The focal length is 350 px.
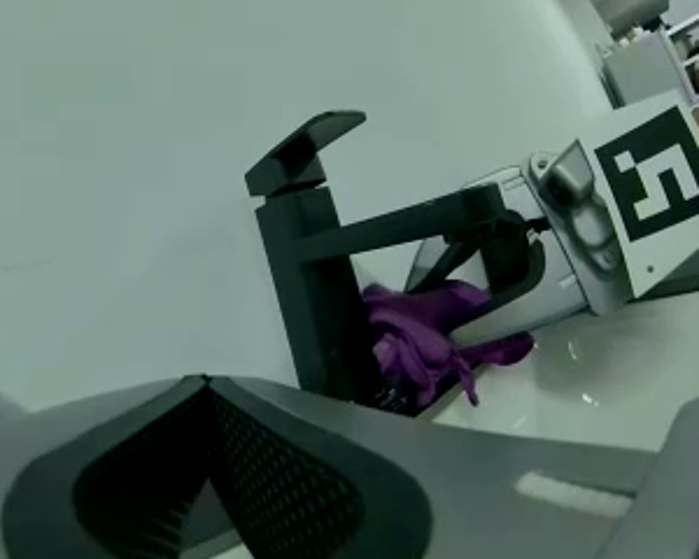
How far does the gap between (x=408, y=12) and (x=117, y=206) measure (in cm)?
52.1

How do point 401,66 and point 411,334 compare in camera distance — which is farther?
point 401,66

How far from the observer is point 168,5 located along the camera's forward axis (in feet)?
0.734

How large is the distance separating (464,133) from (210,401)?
0.525m

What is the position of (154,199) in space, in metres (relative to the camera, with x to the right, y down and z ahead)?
(-0.135, -0.055, 0.217)

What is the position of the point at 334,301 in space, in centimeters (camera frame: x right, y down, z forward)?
(-0.9, 1.4, 23.0)

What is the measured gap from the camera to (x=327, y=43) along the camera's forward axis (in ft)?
1.137

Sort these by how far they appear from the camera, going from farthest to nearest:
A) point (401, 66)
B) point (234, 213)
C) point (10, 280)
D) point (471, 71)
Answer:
point (471, 71)
point (401, 66)
point (234, 213)
point (10, 280)

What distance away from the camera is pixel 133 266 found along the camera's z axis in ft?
0.676

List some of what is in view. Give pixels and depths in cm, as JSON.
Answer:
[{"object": "faucet", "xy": [304, 262], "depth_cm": 21.9}, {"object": "cloth", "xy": [443, 331], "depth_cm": 24.2}]

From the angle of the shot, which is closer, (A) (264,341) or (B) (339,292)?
(B) (339,292)

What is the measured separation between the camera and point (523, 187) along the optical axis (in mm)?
231

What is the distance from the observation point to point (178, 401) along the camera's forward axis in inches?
3.60

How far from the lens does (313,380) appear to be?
241mm

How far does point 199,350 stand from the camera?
23.7 centimetres

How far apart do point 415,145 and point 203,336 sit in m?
0.335

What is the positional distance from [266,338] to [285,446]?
0.672ft

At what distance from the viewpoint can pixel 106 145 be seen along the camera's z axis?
0.628 ft
